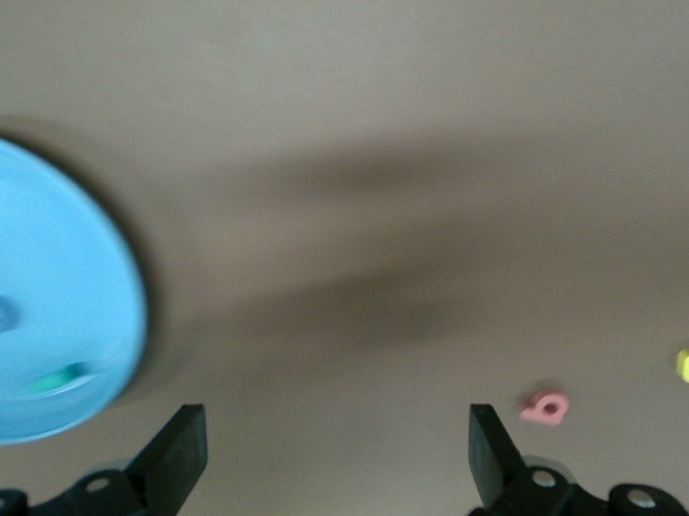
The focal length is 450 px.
Could you tell me how far to the left or right the blue plate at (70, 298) is from the fingers?
Options: right 6.8 inches | left 6.8 inches
left 6.8 inches
Compute the distance along the gripper's forward axis from the finger tips to the blue plate.
Options: 6.9 inches | 4.4 inches | 1.8 inches | 2.8 inches
4.4 inches
